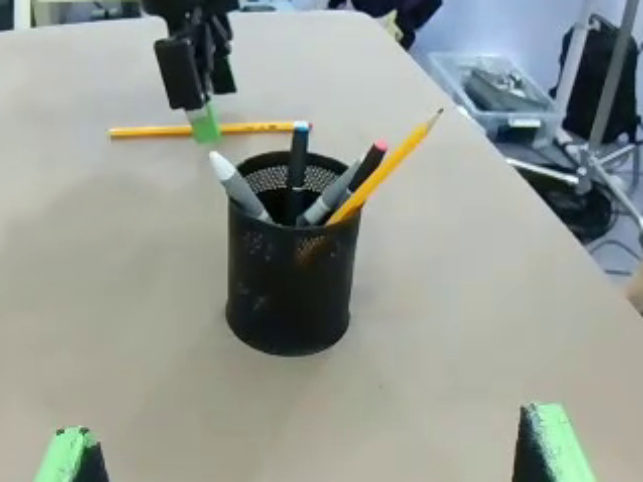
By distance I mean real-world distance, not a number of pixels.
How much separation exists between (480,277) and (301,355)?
156mm

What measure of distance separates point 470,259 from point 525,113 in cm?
201.5

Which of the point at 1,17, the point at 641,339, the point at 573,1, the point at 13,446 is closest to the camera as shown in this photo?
the point at 13,446

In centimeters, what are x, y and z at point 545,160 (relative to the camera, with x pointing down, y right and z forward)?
(-28.4, 78.1, 246.8)

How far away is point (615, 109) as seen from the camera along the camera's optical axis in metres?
2.357

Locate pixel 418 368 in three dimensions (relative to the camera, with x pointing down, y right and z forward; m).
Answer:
(0.078, 0.060, 0.445)

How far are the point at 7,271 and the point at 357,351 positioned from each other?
9.84 inches

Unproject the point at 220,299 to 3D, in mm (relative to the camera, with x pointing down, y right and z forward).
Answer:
(39, -67, 480)

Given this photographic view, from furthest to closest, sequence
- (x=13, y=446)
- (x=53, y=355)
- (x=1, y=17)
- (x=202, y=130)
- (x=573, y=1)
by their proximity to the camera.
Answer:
(x=573, y=1)
(x=1, y=17)
(x=202, y=130)
(x=53, y=355)
(x=13, y=446)

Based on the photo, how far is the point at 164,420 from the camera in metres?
0.395

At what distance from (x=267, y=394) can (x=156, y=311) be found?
99 millimetres

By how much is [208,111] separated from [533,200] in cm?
28.3

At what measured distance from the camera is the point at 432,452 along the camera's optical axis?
0.394 metres

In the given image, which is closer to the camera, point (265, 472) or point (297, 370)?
point (265, 472)

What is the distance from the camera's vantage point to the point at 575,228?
2150 millimetres

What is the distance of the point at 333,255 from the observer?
415mm

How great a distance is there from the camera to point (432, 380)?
0.438m

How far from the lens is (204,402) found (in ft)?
1.340

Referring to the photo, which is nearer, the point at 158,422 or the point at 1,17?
the point at 158,422

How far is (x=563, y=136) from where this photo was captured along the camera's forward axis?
8.352ft

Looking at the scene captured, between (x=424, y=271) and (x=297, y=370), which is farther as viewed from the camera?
(x=424, y=271)

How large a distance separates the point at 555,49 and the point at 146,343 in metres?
3.323

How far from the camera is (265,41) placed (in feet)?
2.763
